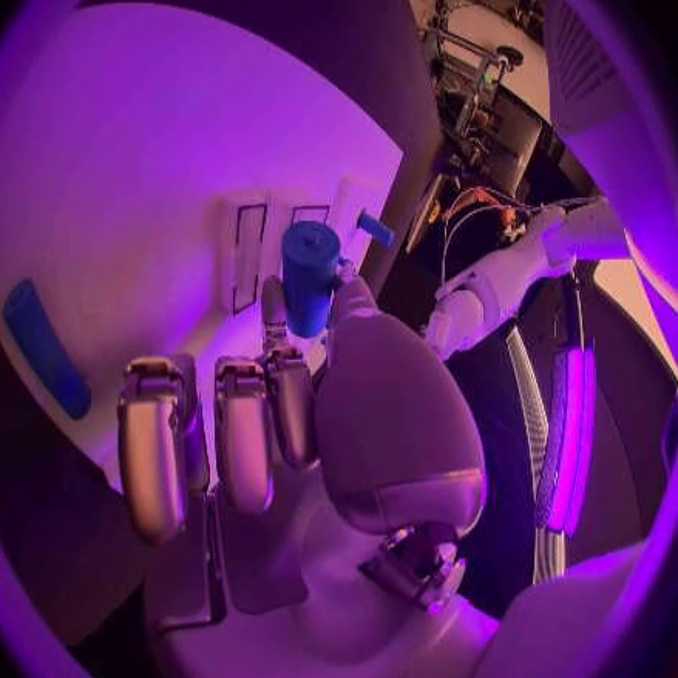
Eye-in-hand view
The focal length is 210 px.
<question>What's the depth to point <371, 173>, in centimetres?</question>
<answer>20.2 cm</answer>
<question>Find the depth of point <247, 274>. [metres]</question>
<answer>0.111 m</answer>
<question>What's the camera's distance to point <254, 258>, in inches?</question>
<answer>4.3 in</answer>
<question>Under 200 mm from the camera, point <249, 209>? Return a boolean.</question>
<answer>true</answer>
